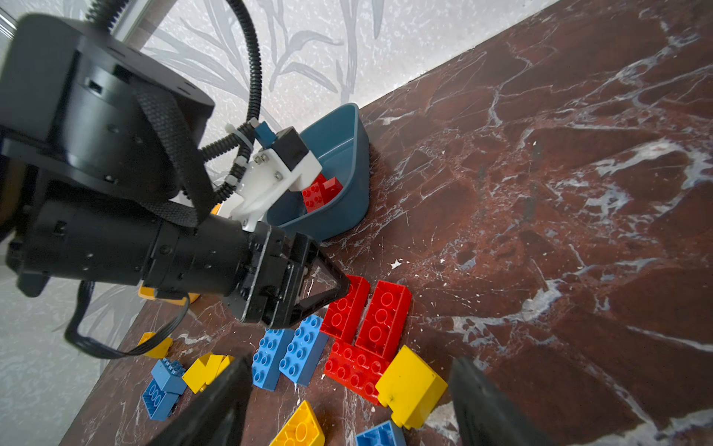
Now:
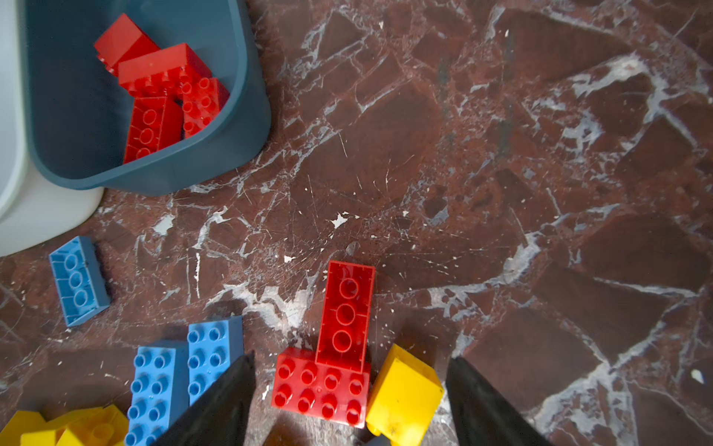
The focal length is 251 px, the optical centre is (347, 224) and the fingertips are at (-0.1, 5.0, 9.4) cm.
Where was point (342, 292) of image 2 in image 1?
[382, 301]
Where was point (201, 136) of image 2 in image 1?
[324, 206]
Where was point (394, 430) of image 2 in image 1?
[393, 399]
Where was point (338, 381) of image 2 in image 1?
[366, 360]
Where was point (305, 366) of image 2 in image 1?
[348, 345]
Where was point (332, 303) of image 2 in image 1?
[374, 307]
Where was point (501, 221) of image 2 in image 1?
[522, 269]
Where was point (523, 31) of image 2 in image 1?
[548, 140]
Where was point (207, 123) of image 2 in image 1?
[327, 203]
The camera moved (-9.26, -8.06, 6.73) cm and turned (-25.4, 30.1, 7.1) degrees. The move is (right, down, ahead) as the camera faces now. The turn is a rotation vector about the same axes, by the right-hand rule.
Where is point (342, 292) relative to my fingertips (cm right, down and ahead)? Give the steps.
Same point in image 1: (382, 301)
Lens distortion: small
With the camera's turn undone = (382, 301) rotated by (25.4, -30.1, -7.1) degrees = (246, 190)
Parallax in y = 190 − 292 = -102 px
Pixels from centre = 190 − 224 = -34 px
Depth = (focal length × move down − pixels from centre × move ahead) ÷ parallax = (251 × (-8.06) − (-34) × 6.73) ÷ (-102) = (-2023.06 − (-228.82)) ÷ (-102) = -1794.24 ÷ (-102) = 17.6 cm
Right of the camera ≈ -0.3 cm
Down from the camera ≈ 4.4 cm
From the fingertips = (right, down, depth) − fingertips = (-0.3, 4.4, 17.6) − (-0.1, 5.0, 9.4) = (-0.2, -0.6, 8.2) cm
Between the fingers? no
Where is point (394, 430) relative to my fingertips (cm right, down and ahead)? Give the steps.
Same point in image 1: (393, 399)
Lens distortion: small
With the camera's turn undone = (393, 399) rotated by (25.4, -30.1, -7.1) degrees = (271, 269)
Parallax in y = 269 − 430 = -161 px
Pixels from centre = 269 − 224 = 45 px
Depth = (focal length × move down − pixels from centre × move ahead) ÷ parallax = (251 × (-8.06) − 45 × 6.73) ÷ (-161) = (-2023.06 − 302.85) ÷ (-161) = -2325.91 ÷ (-161) = 14.4 cm
Right of the camera ≈ 2.8 cm
Down from the camera ≈ 11.1 cm
From the fingertips = (right, down, depth) − fingertips = (2.8, 11.1, 14.4) − (-0.1, 5.0, 9.4) = (2.9, 6.1, 5.0) cm
Between the fingers? no
